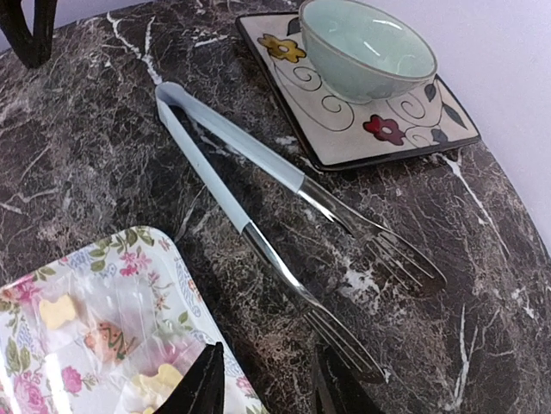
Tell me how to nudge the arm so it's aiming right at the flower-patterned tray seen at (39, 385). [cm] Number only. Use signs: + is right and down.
-13.4, 5.6
